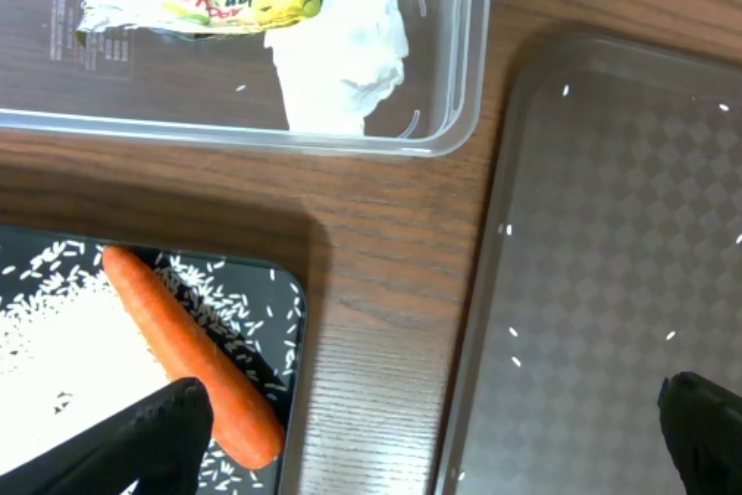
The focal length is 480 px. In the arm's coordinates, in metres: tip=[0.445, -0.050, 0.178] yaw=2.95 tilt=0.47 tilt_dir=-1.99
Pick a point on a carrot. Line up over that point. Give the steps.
Carrot: pixel (246, 431)
Spot straight below the gripper: (397, 288)
Offset right in the image ≈ -0.079 m
Offset up in the image ≈ -0.071 m
Image right, in the arm's axes = (cos(yaw), sin(yaw)) = (cos(2.95), sin(2.95)) = (-0.982, 0.190)
Image up, in the arm's axes = (-sin(yaw), cos(yaw)) = (-0.190, -0.982)
Move = offset right × image right + offset up × image up = -0.079 × (-0.982, 0.190) + (-0.071) × (-0.190, -0.982) = (0.091, 0.055) m
Goal = tip + move = (0.445, -0.050) + (0.091, 0.055) = (0.536, 0.005) m
Distance to move = √(0.091² + 0.055²) = 0.106 m
Lined up to begin with (within 0.02 m)? 0.106 ≥ 0.02, so no
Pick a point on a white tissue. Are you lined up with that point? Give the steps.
White tissue: pixel (340, 52)
Spot straight below the gripper: (397, 288)
Offset right in the image ≈ -0.033 m
Offset up in the image ≈ 0.126 m
Image right, in the arm's axes = (cos(yaw), sin(yaw)) = (cos(2.95), sin(2.95)) = (-0.982, 0.190)
Image up, in the arm's axes = (-sin(yaw), cos(yaw)) = (-0.190, -0.982)
Move = offset right × image right + offset up × image up = -0.033 × (-0.982, 0.190) + 0.126 × (-0.190, -0.982) = (0.008, -0.130) m
Goal = tip + move = (0.445, -0.050) + (0.008, -0.130) = (0.453, -0.180) m
Distance to move = √(0.008² + (-0.130)²) = 0.130 m
Lined up (within 0.02 m)? 0.130 ≥ 0.02, so no
